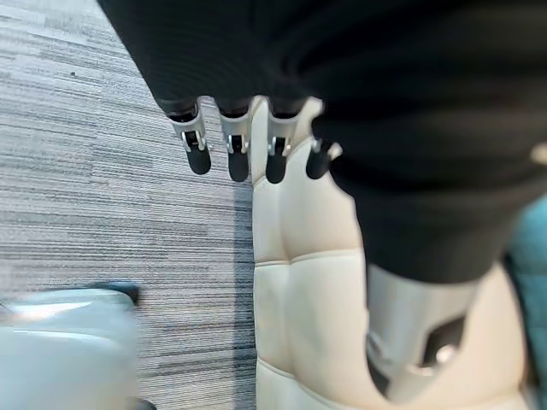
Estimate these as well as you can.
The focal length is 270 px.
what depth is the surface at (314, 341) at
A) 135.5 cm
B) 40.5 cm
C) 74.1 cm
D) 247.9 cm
B
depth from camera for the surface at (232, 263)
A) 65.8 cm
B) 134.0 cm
A
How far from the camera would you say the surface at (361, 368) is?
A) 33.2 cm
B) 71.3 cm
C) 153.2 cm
A
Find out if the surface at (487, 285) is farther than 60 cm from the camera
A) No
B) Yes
A
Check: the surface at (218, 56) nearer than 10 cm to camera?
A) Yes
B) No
A
